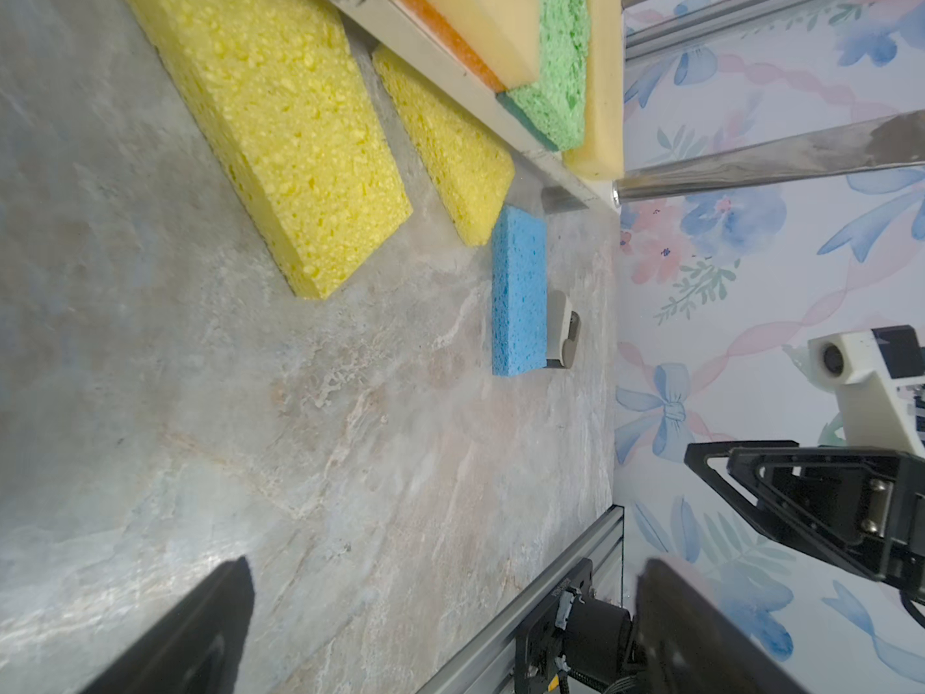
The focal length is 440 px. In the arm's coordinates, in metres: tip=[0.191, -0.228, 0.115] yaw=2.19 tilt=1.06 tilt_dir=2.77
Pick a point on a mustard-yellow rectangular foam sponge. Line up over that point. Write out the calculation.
Mustard-yellow rectangular foam sponge: at (251, 42)
Where the gripper would land: (196, 491)
Gap right in the image ≈ 0.006 m
Gap up in the image ≈ 0.146 m
Image right, in the arm's axes = (cos(yaw), sin(yaw)) = (cos(2.19), sin(2.19)) = (-0.580, 0.814)
Image up, in the arm's axes = (-sin(yaw), cos(yaw)) = (-0.814, -0.580)
Move = gap right × image right + gap up × image up = 0.006 × (-0.580, 0.814) + 0.146 × (-0.814, -0.580) = (-0.122, -0.080) m
Target = tip + move = (0.191, -0.228) + (-0.122, -0.080) = (0.069, -0.308) m
Distance to move = √((-0.122)² + (-0.080)²) = 0.146 m
Lined up to begin with (within 0.02 m)? 0.146 ≥ 0.02, so no
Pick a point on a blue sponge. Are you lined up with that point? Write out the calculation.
Blue sponge: at (520, 265)
Where the gripper would land: (196, 491)
Gap right in the image ≈ 0.240 m
Gap up in the image ≈ 0.106 m
Image right, in the arm's axes = (cos(yaw), sin(yaw)) = (cos(2.19), sin(2.19)) = (-0.580, 0.814)
Image up, in the arm's axes = (-sin(yaw), cos(yaw)) = (-0.814, -0.580)
Move = gap right × image right + gap up × image up = 0.240 × (-0.580, 0.814) + 0.106 × (-0.814, -0.580) = (-0.225, 0.134) m
Target = tip + move = (0.191, -0.228) + (-0.225, 0.134) = (-0.034, -0.094) m
Distance to move = √((-0.225)² + 0.134²) = 0.262 m
Lined up (within 0.02 m)? 0.262 ≥ 0.02, so no
